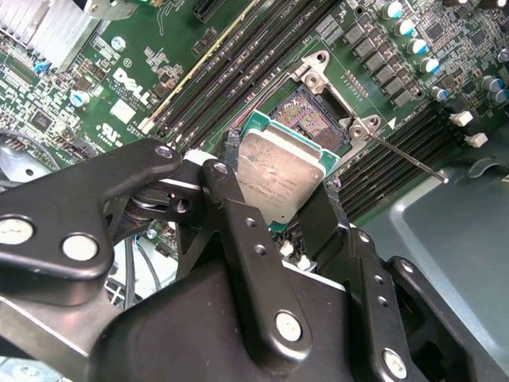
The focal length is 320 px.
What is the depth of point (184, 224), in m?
0.115
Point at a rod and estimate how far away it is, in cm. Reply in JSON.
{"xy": [413, 160], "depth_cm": 22.1}
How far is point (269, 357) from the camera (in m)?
0.059
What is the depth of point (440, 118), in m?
0.208
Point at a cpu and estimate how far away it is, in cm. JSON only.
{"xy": [282, 171], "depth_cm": 14.7}
